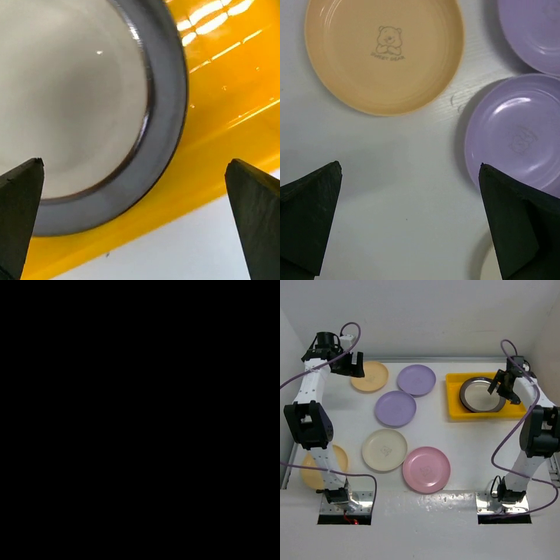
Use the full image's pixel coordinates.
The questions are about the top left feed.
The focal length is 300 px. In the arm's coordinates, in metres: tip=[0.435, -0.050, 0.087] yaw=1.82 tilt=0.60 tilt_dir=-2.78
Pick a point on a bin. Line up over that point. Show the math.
Bin: pixel (249, 63)
Where the gripper would land: (145, 116)
Gap right in the image ≈ 0.079 m
Gap up in the image ≈ 0.041 m
Image right, in the arm's axes = (cos(yaw), sin(yaw)) = (cos(1.82), sin(1.82)) = (-0.247, 0.969)
Image up, in the arm's axes = (-sin(yaw), cos(yaw)) = (-0.969, -0.247)
Move = gap right * image right + gap up * image up = 0.079 * (-0.247, 0.969) + 0.041 * (-0.969, -0.247) = (-0.059, 0.066) m
Goal = tip + move = (0.435, -0.050) + (-0.059, 0.066) = (0.376, 0.016) m
Length of the move = sqrt((-0.059)^2 + 0.066^2) = 0.089 m
Lined up before the move (within 0.02 m)? 0.089 >= 0.02, so no
